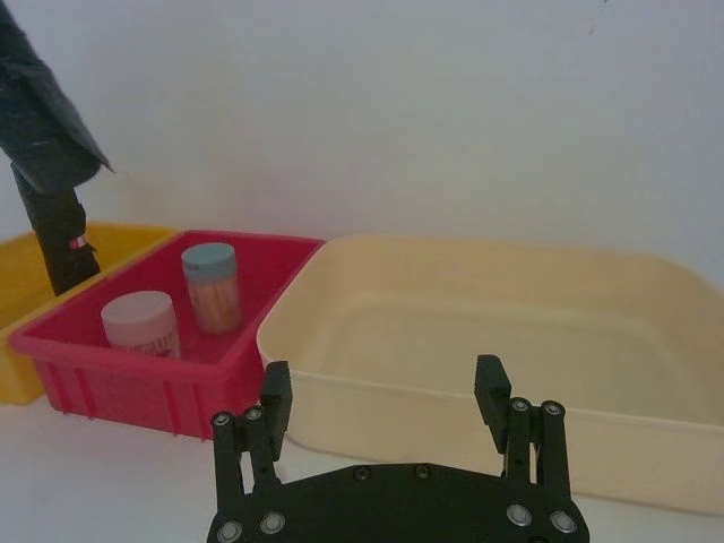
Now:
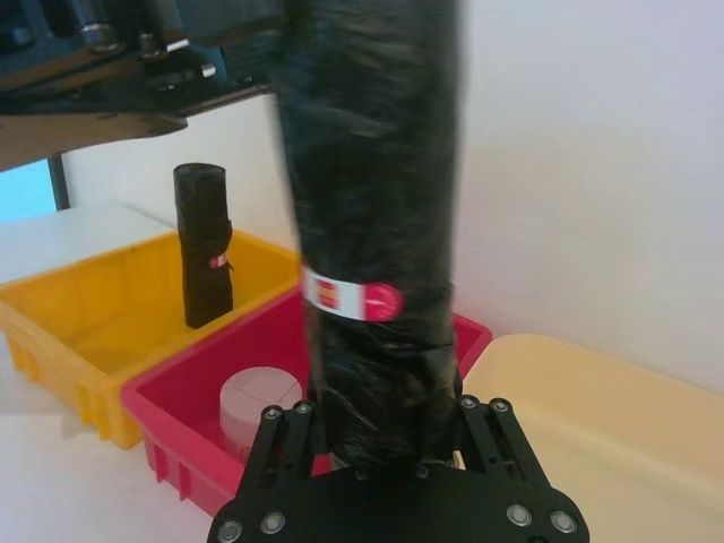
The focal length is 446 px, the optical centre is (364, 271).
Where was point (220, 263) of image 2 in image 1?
[80, 244]
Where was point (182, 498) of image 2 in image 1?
[91, 418]
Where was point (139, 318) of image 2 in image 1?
[9, 317]
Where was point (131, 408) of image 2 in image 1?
[23, 347]
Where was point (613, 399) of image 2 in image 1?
[420, 267]
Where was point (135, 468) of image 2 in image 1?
[40, 414]
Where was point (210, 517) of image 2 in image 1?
[124, 424]
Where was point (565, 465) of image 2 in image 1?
[396, 322]
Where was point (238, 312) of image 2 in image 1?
[106, 272]
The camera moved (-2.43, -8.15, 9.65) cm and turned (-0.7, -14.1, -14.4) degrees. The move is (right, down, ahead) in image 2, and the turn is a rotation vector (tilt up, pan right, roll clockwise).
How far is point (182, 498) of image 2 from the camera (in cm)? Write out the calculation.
Match in image 1: (91, 418)
Lens distortion: small
With the camera's turn undone = (91, 418) rotated by (0.7, 14.1, 14.4) degrees = (201, 344)
Parallax in y = 344 - 498 = -154 px
Pixels from centre = 344 - 271 = 73 px
Depth = (focal length * move down - pixels from centre * move ahead) / parallax = (446 * (-8.15) - 73 * 9.65) / (-154) = (-3634.9 - 704.45) / (-154) = -4339.35 / (-154) = 28.2 cm
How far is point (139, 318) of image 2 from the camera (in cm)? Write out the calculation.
Match in image 1: (9, 317)
Lens distortion: small
With the camera's turn undone = (9, 317) rotated by (0.7, 14.1, 14.4) degrees = (161, 241)
Parallax in y = 241 - 318 = -77 px
Pixels from centre = 241 - 271 = -30 px
Depth = (focal length * move down - pixels from centre * move ahead) / parallax = (446 * (-8.15) - (-30) * 9.65) / (-77) = (-3634.9 - (-289.5)) / (-77) = -3345.4 / (-77) = 43.4 cm
